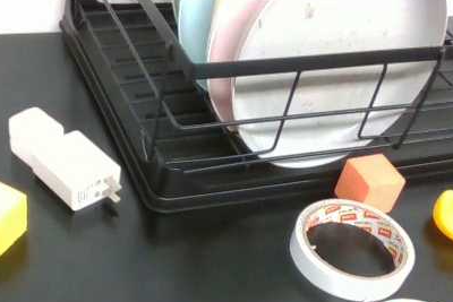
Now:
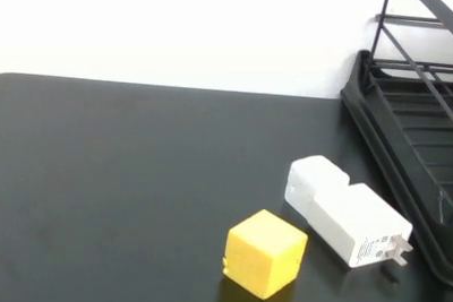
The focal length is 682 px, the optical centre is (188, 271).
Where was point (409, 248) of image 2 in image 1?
[119, 187]
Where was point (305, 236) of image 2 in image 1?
[24, 196]
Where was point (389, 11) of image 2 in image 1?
out of view
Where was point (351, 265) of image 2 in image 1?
[74, 209]
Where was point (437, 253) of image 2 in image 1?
[145, 186]
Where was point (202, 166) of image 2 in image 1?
out of view
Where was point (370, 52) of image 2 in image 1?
out of view
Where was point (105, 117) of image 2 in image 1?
out of view
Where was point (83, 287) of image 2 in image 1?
out of view
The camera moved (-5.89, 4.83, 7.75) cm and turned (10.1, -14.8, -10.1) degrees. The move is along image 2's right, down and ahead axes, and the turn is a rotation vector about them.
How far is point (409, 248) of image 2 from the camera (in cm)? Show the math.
Same point in image 1: (119, 187)
Lens distortion: small
Corrected for the turn = (119, 187) rotated by (-10.1, 14.8, 10.1) degrees = (301, 312)
Shift in x = 301 - 409 = -108 px
Pixels from centre = 301 - 188 = 113 px
Depth = (focal length · move right - pixels from centre · move ahead) / shift = (682 · (-5.89) - 113 · 7.75) / (-108) = (-4016.98 - 875.75) / (-108) = -4892.73 / (-108) = 45.3 cm
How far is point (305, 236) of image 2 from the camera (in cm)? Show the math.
Same point in image 1: (24, 196)
Lens distortion: small
Corrected for the turn = (24, 196) rotated by (-10.1, 14.8, 10.1) degrees = (208, 306)
Shift in x = 208 - 305 = -97 px
Pixels from centre = 208 - 188 = 20 px
Depth = (focal length · move right - pixels from centre · move ahead) / shift = (682 · (-5.89) - 20 · 7.75) / (-97) = (-4016.98 - 155) / (-97) = -4171.98 / (-97) = 43.0 cm
